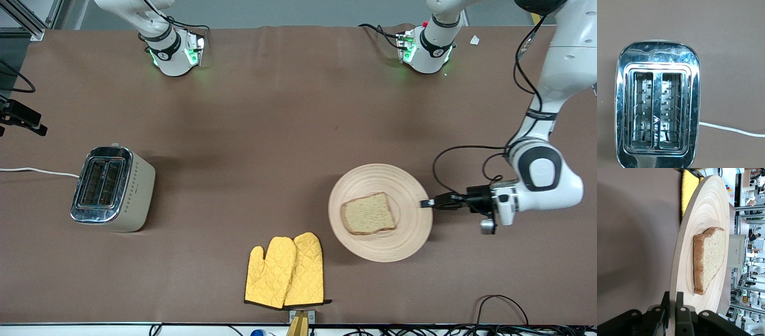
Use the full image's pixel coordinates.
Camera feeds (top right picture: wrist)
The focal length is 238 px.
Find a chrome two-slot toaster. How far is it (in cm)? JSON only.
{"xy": [658, 116], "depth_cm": 43.2}
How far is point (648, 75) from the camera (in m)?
0.505
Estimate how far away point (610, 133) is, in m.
0.620
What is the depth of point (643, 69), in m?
0.425
